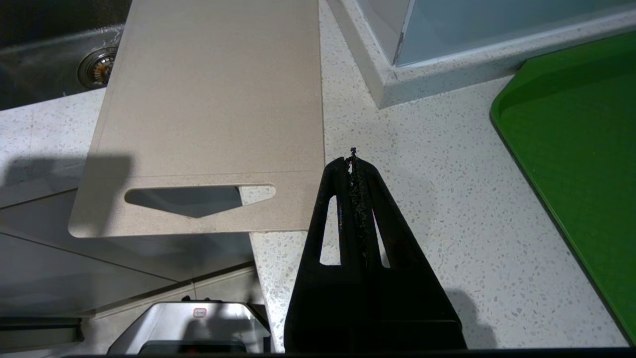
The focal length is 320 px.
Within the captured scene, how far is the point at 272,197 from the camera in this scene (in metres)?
0.319

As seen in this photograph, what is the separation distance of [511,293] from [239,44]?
0.399 meters

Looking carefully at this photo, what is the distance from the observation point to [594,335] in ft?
0.827

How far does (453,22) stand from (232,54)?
0.828ft

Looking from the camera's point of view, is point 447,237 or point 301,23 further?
point 301,23

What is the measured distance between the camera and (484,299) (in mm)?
267

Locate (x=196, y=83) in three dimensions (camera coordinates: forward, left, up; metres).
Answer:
(0.375, 0.144, 0.115)

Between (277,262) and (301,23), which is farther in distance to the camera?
(301,23)

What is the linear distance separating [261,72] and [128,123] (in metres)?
0.159

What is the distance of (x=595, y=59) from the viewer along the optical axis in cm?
34.4

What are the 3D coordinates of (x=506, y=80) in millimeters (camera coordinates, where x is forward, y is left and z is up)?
(365, -217, 116)

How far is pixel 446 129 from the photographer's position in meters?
0.344

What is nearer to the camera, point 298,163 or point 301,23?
point 298,163

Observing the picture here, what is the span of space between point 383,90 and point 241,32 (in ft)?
0.681

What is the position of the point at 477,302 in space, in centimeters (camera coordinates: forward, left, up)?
(26.7, -13.3, -10.2)

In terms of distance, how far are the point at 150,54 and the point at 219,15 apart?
4.11 inches

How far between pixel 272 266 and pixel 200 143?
151 mm

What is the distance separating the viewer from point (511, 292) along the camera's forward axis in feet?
0.882

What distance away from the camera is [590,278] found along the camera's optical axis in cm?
27.3

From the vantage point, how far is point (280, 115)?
0.355m

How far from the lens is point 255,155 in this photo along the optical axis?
0.334m
